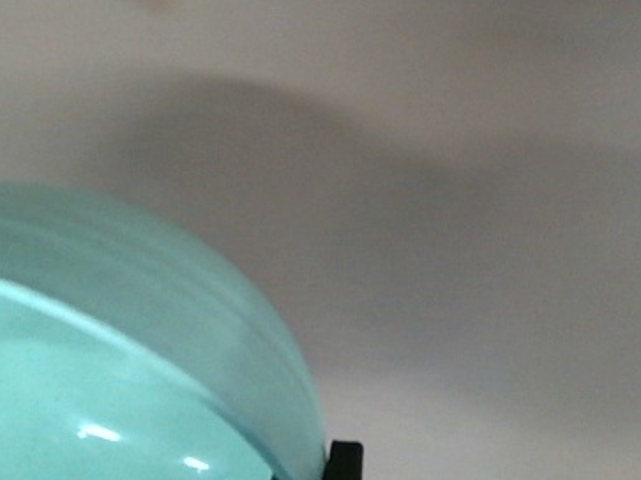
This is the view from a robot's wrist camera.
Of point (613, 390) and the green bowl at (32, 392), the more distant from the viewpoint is point (613, 390).
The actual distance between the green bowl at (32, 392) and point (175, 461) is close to 1.7 inches.
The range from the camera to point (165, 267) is 5.0 inches.
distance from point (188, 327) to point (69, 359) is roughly 3.2 inches
